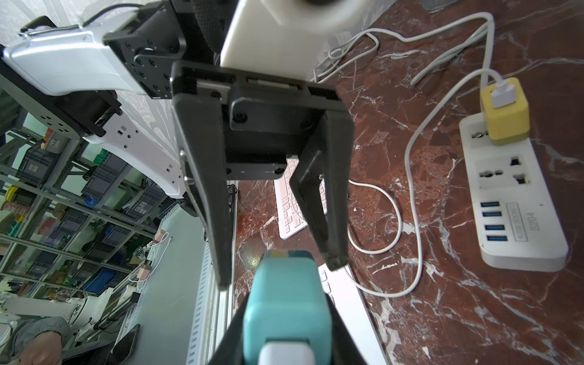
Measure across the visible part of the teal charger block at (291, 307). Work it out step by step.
True span ≈ 2.5 cm
Opposite edges: (246, 307), (328, 307)
Span in the image = 328 − 246 = 82 px
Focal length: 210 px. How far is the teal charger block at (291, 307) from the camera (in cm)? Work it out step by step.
Distance from the camera = focal length × true span / span in the image = 210 × 2.5 / 82 = 6.4 cm
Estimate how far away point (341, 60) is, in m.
0.602
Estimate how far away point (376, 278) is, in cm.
25.6
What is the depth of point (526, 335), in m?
0.163
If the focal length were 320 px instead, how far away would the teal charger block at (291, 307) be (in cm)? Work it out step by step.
Distance from the camera = focal length × true span / span in the image = 320 × 2.5 / 82 = 9.8 cm
